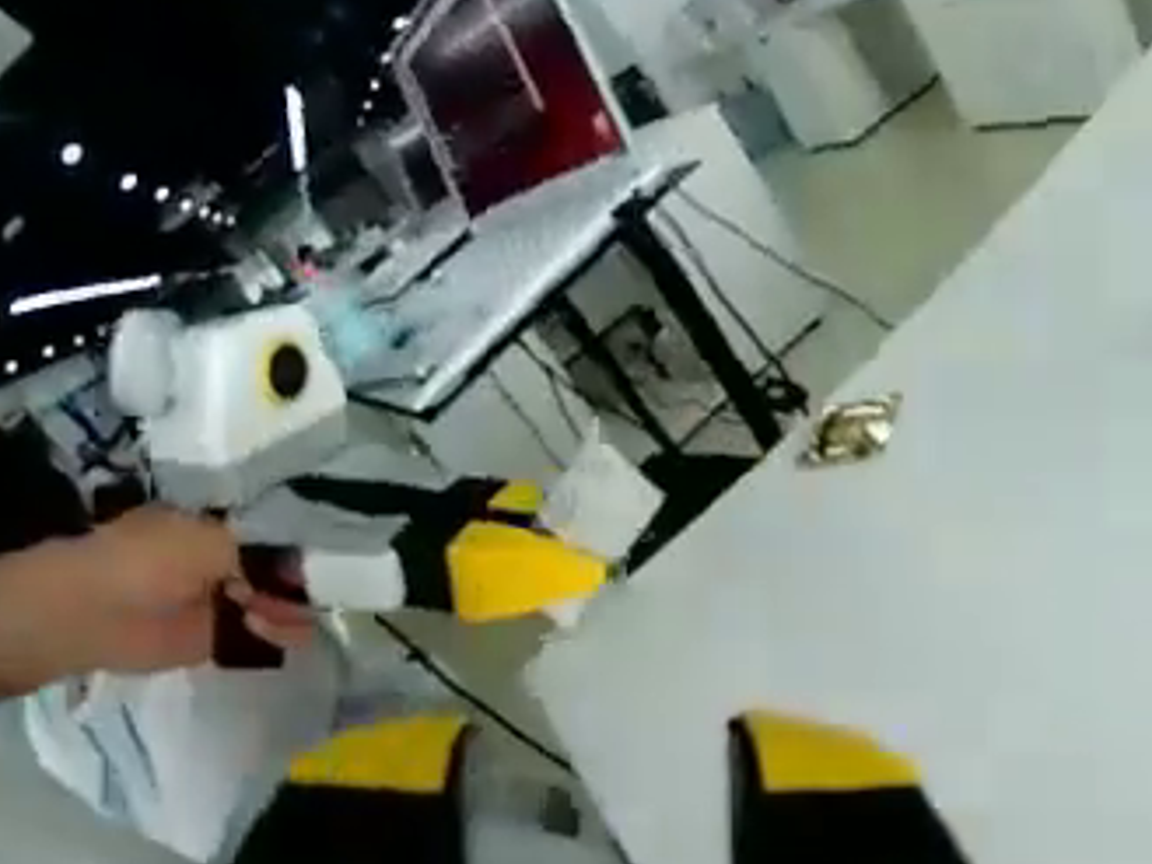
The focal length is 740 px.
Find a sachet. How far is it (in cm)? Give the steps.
Position in the image: (600, 501)
Edge pixels: (565, 470), (646, 525)
Apparent size = sqrt((646 - 565)^2 + (525 - 470)^2) = 98 px
Physical size ≈ 3.0 cm
Distance = focal length * physical size / apparent size = 740 * 3.0 / 98 = 22.7 cm
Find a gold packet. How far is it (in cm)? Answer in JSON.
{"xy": [842, 428], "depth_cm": 46.2}
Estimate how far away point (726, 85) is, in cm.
432.2
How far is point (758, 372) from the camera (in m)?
2.165
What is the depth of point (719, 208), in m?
1.989
